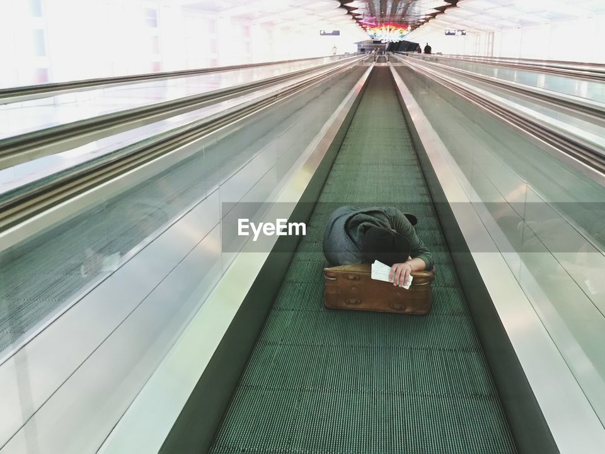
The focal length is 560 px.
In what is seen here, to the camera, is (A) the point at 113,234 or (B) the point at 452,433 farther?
(B) the point at 452,433

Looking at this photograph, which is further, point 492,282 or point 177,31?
point 177,31

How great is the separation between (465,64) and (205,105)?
12585mm

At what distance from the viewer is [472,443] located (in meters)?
2.36

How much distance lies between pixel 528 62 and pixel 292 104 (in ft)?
30.1

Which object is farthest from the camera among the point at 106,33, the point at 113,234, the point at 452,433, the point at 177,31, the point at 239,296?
the point at 177,31

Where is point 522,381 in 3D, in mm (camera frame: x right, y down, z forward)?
(921, 646, 2291)

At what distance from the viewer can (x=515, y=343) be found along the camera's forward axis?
8.17 ft

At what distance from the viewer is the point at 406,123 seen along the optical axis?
11.1 meters

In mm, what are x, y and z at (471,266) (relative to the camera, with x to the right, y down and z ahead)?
(1102, 256, 3582)

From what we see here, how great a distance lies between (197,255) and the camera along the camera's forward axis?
2.77m

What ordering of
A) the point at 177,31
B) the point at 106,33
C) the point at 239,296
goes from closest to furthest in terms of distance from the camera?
the point at 239,296, the point at 106,33, the point at 177,31

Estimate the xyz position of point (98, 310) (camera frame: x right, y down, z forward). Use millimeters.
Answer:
(-646, 266, 1837)

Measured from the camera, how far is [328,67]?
13.3 m

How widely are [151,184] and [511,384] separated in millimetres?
1770

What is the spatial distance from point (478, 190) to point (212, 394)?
2718 millimetres

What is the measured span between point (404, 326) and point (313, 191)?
8.59 ft

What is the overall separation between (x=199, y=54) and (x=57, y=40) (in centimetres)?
852

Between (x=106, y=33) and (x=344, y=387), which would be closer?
(x=344, y=387)

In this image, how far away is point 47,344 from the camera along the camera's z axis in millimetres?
1557

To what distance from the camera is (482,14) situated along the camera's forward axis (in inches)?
1301

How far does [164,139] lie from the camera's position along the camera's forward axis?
92.3 inches

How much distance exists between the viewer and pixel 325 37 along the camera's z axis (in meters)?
69.7
